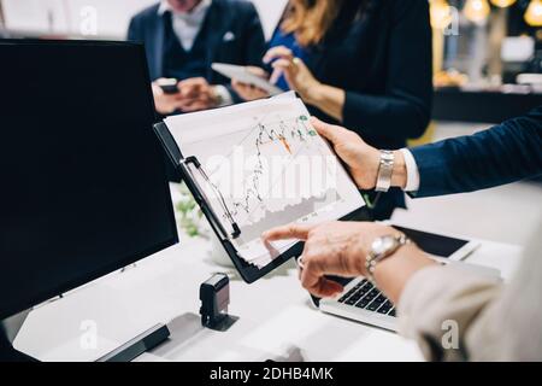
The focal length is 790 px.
Tell me how far into the scene the clipboard sits, measured from the camera. Round it. Don't use digits.

Ninety-nine centimetres.

Determine whether the clipboard metal clip is positioned at a distance of less than 60 centimetres from the camera. Answer yes or no.

No.

How far away does the chart printout sit from the point where this was shot? Round it. Don't use digits.

One hundred eight centimetres.

